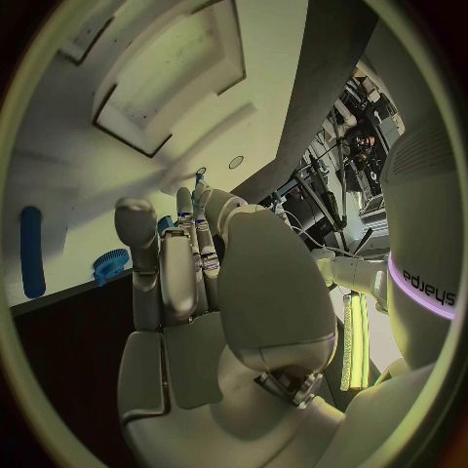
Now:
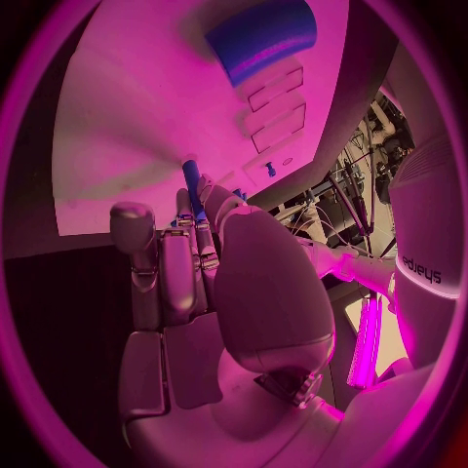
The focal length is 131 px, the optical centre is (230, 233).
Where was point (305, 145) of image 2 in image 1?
[263, 135]
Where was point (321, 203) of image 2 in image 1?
[287, 203]
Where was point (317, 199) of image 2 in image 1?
[283, 199]
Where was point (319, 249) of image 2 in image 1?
hidden
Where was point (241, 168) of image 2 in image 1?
[155, 187]
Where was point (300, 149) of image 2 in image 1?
[256, 142]
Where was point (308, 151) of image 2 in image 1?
[268, 145]
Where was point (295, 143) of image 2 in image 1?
[245, 131]
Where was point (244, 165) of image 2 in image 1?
[158, 182]
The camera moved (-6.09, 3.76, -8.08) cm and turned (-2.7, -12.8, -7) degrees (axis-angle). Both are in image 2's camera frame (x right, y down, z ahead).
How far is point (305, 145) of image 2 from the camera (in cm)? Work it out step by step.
Match in image 1: (263, 135)
Lens distortion: too large to triangulate
Depth ≈ 21.0 cm
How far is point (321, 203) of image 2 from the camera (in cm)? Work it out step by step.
Match in image 1: (287, 203)
Lens distortion: too large to triangulate
Depth ≈ 133.0 cm
